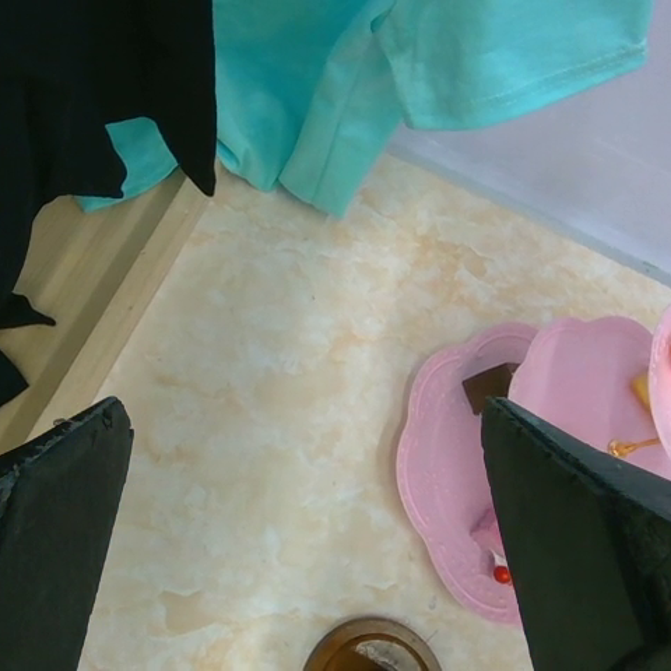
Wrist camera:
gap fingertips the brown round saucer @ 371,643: 13.9 inches
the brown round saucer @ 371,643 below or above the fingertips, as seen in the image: below
